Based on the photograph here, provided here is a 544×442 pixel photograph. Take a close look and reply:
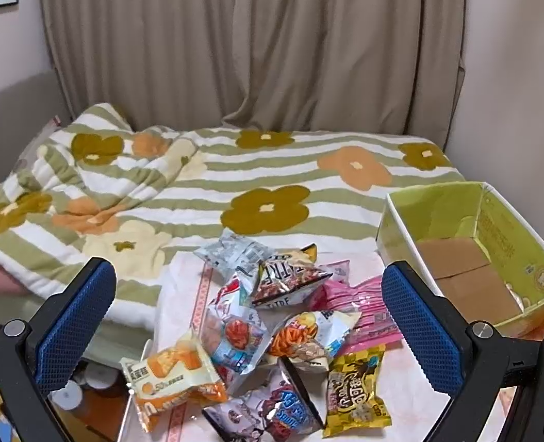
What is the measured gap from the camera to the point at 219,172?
125.3cm

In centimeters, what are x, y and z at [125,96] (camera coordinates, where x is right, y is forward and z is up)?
(-79.9, 149.5, 65.8)

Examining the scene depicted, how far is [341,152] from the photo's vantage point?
50.49 inches

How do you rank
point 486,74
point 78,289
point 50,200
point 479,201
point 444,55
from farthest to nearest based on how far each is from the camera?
point 444,55, point 486,74, point 50,200, point 479,201, point 78,289

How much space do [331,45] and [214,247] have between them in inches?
47.37

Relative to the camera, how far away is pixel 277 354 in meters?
0.382

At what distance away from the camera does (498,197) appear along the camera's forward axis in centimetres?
53.7

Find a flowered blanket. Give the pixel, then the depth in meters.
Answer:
(225,176), 1.235 meters

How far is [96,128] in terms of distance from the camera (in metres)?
1.250

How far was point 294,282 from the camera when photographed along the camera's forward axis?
0.465 meters

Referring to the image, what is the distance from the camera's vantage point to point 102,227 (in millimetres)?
911

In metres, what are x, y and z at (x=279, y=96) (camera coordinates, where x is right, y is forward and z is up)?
(0.043, 1.468, 0.607)

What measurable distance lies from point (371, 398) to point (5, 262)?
2.979 feet

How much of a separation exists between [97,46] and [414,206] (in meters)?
1.669

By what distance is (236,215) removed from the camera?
3.326 feet

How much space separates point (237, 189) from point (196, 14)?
2.917 feet

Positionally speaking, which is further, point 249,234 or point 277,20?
point 277,20
